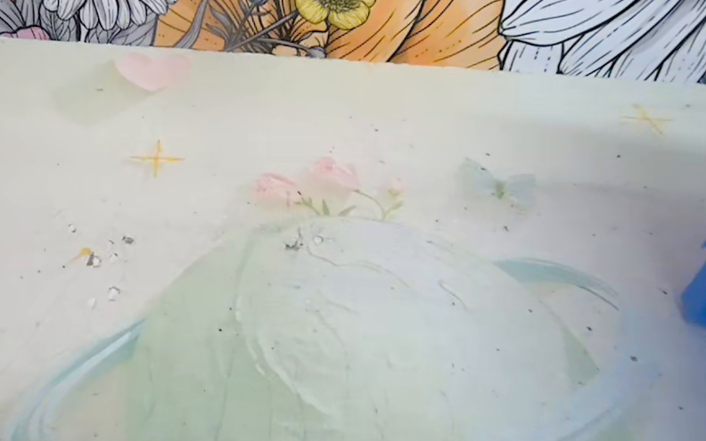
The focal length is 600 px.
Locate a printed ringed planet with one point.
(317, 383)
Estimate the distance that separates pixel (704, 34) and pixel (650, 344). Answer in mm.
It comes to 298 millimeters.
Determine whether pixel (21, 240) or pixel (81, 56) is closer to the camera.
It looks like pixel (21, 240) is nearer.
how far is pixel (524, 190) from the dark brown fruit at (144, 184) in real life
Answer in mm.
This photo doesn't show any dark brown fruit.
